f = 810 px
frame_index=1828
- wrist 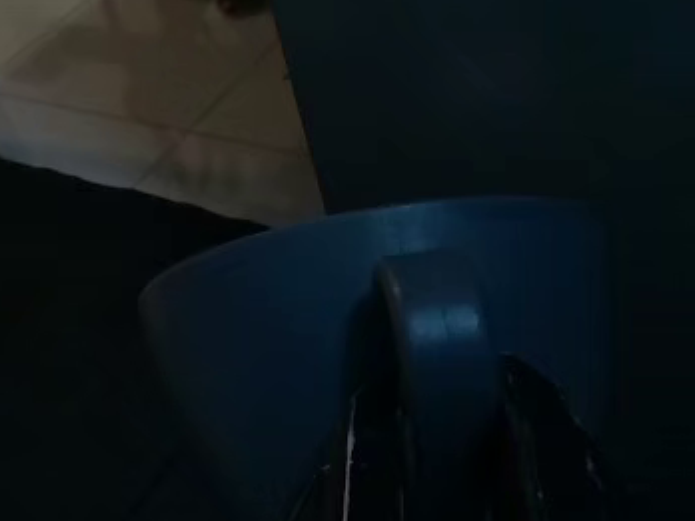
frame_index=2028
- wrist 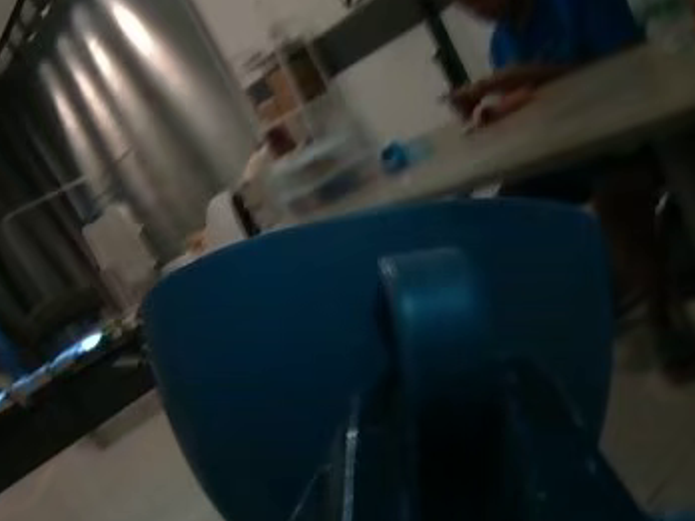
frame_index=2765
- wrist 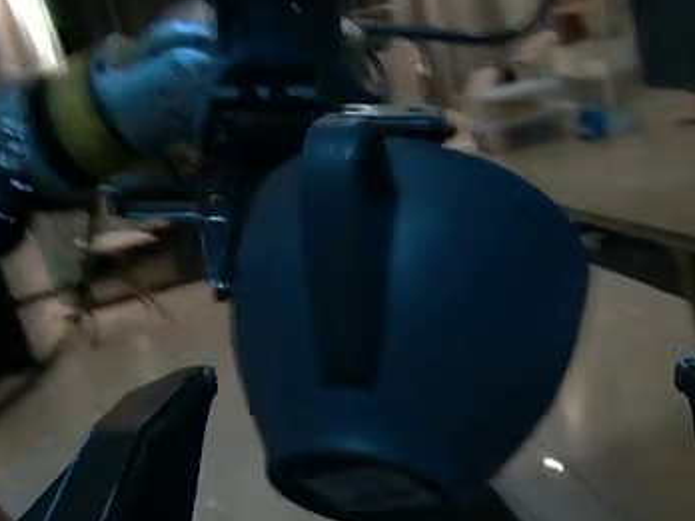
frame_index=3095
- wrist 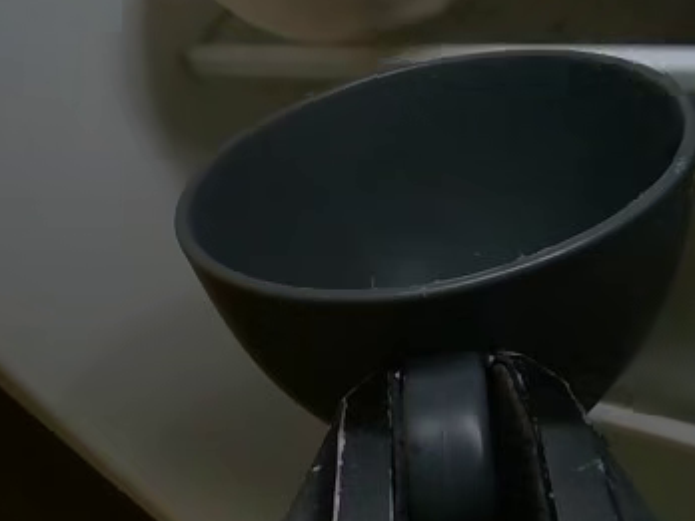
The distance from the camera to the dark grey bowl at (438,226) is 191 millimetres.
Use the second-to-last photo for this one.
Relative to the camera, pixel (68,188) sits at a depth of 363 millimetres.
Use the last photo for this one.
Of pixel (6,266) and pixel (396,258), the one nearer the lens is pixel (396,258).
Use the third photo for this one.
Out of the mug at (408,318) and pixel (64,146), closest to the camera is the mug at (408,318).
